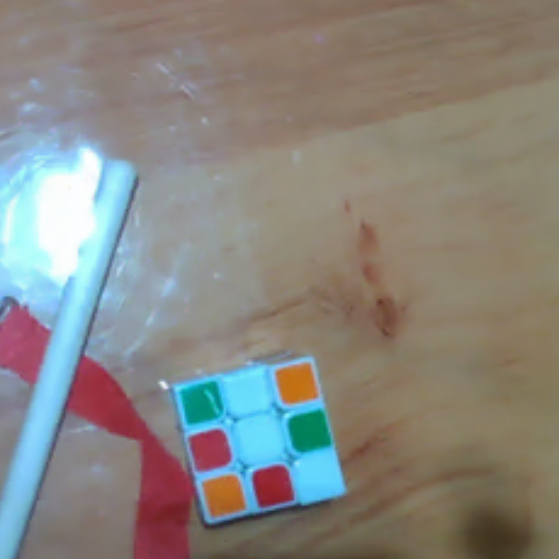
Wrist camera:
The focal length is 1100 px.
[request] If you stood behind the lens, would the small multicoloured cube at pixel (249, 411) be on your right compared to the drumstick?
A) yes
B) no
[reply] A
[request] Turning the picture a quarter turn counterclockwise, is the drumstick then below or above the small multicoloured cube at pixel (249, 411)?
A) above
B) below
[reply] B
